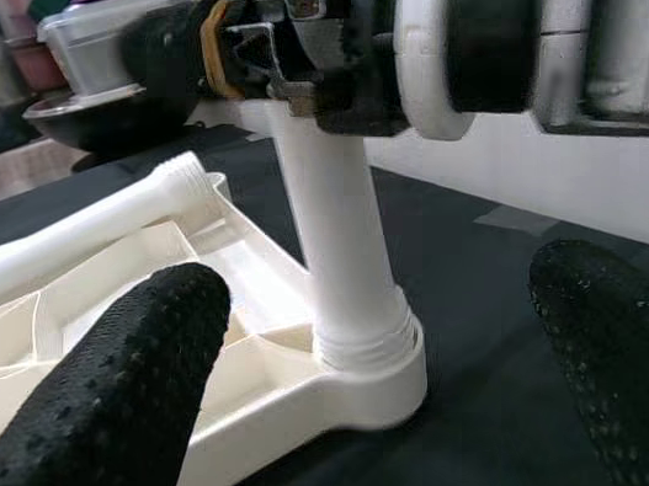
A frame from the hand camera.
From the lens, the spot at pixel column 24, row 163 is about 1.085 m away.
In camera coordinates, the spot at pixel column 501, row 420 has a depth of 0.215 m.
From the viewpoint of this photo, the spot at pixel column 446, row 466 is 0.202 m away.
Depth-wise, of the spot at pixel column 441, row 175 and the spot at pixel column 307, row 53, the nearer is the spot at pixel column 307, row 53.
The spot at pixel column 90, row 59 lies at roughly 0.829 m from the camera.
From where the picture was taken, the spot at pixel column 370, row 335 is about 0.213 m away.
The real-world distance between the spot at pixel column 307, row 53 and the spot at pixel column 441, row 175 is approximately 0.351 m.
